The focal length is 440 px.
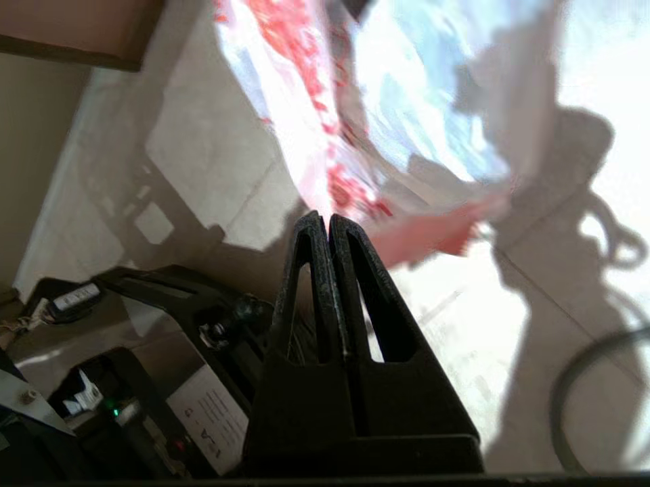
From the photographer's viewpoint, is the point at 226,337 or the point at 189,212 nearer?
the point at 226,337

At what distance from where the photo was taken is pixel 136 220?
774mm

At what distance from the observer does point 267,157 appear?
63.5 cm

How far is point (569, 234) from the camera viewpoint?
1.612ft

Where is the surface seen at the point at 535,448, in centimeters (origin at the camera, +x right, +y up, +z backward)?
(25.9, -25.3, -55.4)

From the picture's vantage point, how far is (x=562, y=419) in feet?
1.744

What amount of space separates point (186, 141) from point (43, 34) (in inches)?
9.19

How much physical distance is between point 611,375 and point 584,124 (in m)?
0.276

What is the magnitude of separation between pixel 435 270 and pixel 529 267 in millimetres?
107

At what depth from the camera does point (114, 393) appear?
0.501 metres

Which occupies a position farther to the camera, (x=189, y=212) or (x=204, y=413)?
(x=189, y=212)

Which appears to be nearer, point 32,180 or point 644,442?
point 644,442

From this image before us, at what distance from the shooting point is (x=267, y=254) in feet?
2.192

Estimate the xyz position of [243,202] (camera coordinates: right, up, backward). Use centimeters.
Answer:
(-12.7, 6.3, -66.8)

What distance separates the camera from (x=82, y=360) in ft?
1.694

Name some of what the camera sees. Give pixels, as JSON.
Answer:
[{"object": "bag", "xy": [401, 102]}]

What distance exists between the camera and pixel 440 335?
579 millimetres

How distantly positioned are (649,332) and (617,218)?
126 millimetres
